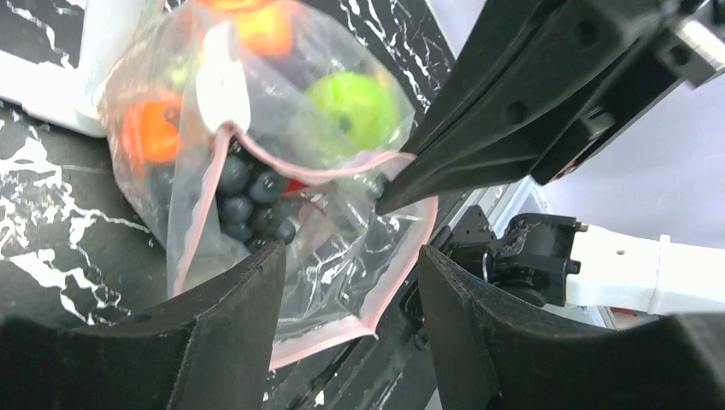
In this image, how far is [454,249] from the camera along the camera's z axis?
0.449 m

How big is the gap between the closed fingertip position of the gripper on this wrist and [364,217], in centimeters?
4.5

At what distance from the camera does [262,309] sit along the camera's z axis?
116mm

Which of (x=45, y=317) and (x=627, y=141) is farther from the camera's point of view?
(x=627, y=141)

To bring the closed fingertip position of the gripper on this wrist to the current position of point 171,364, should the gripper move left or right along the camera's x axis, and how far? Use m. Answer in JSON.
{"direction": "left", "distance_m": 0.028}

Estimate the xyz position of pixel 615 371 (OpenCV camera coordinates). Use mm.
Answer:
(30, 19, 42)

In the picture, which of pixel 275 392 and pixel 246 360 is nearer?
pixel 246 360

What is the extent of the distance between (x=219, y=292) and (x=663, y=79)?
155 millimetres

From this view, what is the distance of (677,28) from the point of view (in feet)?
0.345

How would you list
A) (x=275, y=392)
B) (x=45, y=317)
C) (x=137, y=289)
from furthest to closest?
1. (x=275, y=392)
2. (x=137, y=289)
3. (x=45, y=317)

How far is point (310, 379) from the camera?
1.077ft

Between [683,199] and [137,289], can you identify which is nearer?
[137,289]

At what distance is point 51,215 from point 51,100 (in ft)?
0.234

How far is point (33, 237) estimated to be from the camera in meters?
0.224

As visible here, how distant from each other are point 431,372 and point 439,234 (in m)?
0.161

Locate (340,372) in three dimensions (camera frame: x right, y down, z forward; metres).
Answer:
(-0.014, 0.156, 0.349)

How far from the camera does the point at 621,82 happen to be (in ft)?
0.442

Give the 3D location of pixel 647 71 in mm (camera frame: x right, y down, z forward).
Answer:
(100, -47, 125)

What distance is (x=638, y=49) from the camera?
0.113m

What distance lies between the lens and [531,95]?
0.128 metres

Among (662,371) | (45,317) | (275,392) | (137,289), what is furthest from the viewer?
(275,392)

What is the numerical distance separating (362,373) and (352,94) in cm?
26.9

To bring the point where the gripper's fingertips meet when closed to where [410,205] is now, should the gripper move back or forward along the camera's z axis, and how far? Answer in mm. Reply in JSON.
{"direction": "forward", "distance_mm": 42}

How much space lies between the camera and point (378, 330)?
1.255 feet

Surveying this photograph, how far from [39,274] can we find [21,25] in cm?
16.1

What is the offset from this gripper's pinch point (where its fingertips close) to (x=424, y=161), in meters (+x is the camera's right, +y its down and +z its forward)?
(0.032, -0.038, 0.011)

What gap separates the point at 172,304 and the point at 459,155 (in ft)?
0.384
